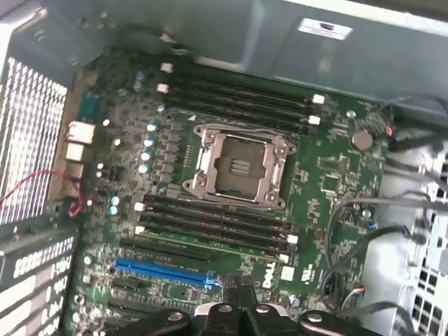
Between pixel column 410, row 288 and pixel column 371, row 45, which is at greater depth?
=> Given pixel column 410, row 288 and pixel column 371, row 45, the farther one from the lens is pixel column 410, row 288.
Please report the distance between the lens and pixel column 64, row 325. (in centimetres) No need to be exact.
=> In camera coordinates, pixel column 64, row 325 has a depth of 29 cm.
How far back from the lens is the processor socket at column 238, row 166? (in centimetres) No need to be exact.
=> Seen from the camera, the processor socket at column 238, row 166 lies at a depth of 30 cm.
